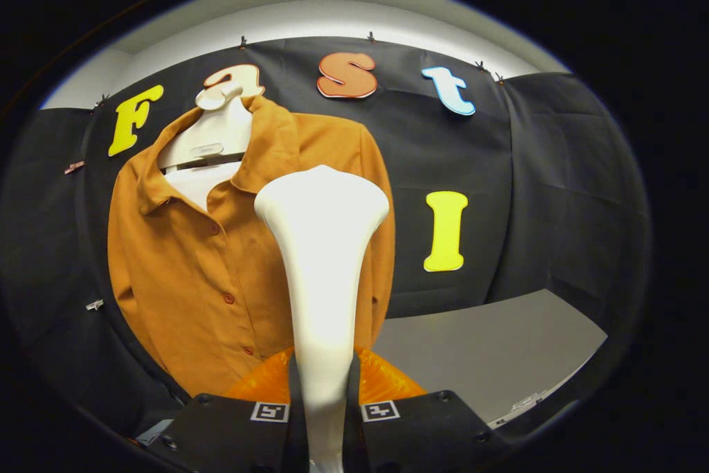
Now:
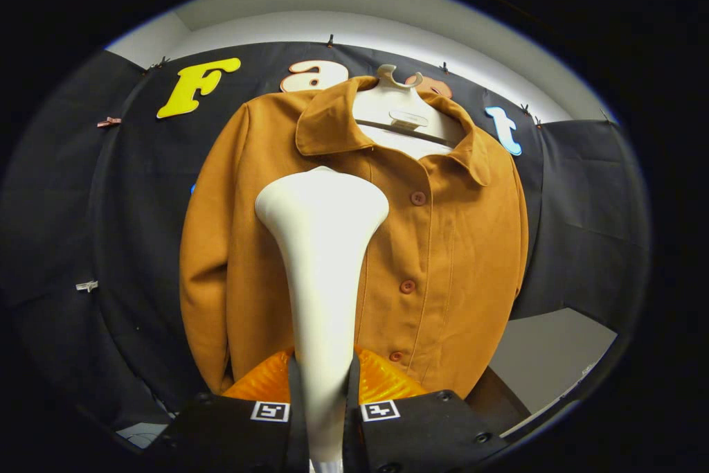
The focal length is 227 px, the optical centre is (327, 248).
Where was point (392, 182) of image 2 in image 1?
[193, 220]
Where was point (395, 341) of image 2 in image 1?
[239, 338]
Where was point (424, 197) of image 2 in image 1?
[216, 227]
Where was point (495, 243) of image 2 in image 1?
hidden
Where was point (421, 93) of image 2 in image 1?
[247, 102]
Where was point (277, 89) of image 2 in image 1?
[195, 108]
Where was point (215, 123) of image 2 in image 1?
hidden
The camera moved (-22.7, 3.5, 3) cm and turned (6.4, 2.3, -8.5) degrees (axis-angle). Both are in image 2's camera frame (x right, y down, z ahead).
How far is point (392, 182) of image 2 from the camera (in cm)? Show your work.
Same point in image 1: (193, 220)
Lens distortion: too large to triangulate
Depth by eye ≈ 19.9 cm
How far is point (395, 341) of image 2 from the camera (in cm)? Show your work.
Same point in image 1: (239, 338)
Lens distortion: too large to triangulate
Depth by eye ≈ 21.9 cm
